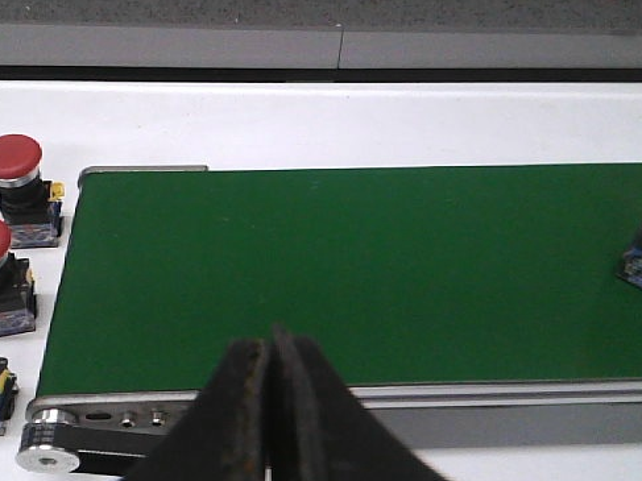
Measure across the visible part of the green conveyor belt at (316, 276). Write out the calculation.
True size ≈ 29.8 cm
Edges: (60, 284), (615, 267)
Apparent size = √((615 − 60)² + (284 − 267)²) = 555 px
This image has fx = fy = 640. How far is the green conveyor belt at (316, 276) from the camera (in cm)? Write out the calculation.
Depth = focal length × true size ÷ apparent size = 640 × 29.8 ÷ 555 = 34.4 cm
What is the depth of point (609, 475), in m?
0.35
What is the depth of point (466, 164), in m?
0.51
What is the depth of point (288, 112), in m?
0.55
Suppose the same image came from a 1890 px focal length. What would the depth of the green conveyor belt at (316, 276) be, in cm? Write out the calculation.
Depth = focal length × true size ÷ apparent size = 1890 × 29.8 ÷ 555 = 101.5 cm
